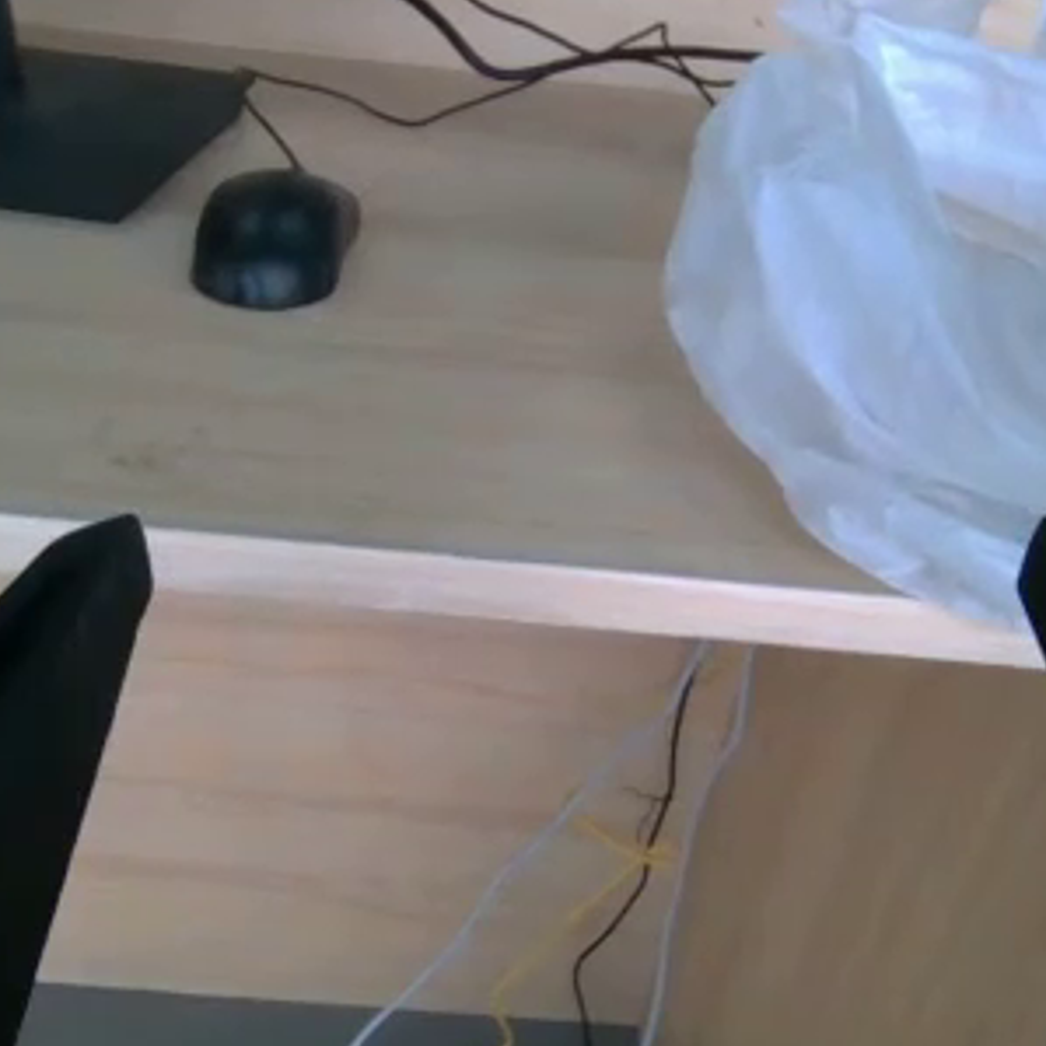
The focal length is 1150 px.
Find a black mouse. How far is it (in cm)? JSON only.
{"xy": [281, 215], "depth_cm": 40.4}
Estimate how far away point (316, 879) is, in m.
1.100
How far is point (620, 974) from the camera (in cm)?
114.5
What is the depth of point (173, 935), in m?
1.161
